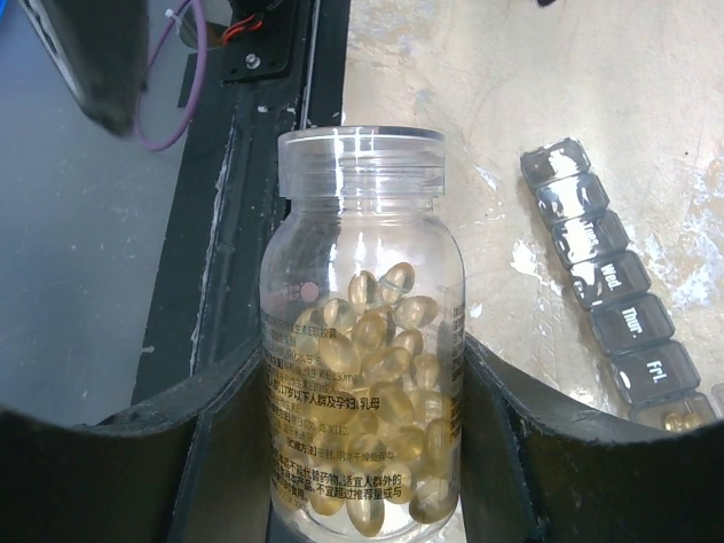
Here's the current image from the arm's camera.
### Quick one: the containers at 613,307 or the pills at 378,422, which is farther out from the camera?
The containers

### what depth is pixel 391,183 at
Answer in centimeters. No need to be exact.
~9 cm

### For this photo, is pixel 480,254 or pixel 329,425 closer to the camera?
Pixel 329,425

### What distance is pixel 427,425 from the camera at in centimeters? No need to be exact.
~10 cm

